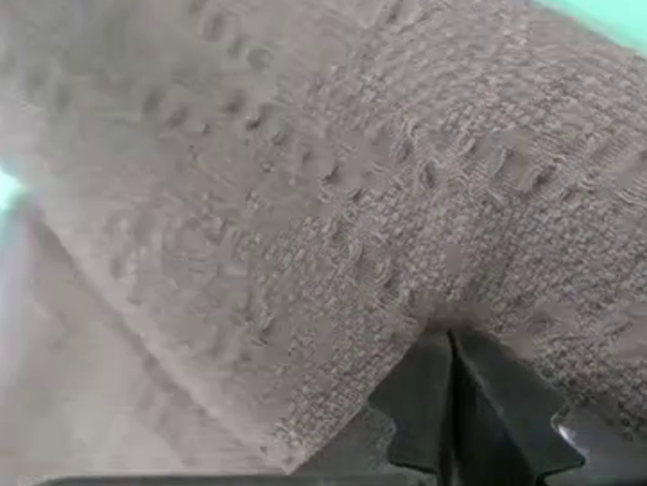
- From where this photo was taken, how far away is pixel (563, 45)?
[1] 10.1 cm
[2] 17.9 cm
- 1
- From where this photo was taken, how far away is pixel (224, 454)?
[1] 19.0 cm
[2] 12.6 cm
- 2
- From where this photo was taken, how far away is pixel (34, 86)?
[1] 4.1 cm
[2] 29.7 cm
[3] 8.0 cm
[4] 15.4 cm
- 4
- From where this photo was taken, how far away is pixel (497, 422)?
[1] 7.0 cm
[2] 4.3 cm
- 1
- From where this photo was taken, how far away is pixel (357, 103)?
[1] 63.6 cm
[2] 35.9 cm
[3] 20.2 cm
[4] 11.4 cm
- 4
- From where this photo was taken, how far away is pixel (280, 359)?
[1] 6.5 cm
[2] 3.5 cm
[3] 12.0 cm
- 3
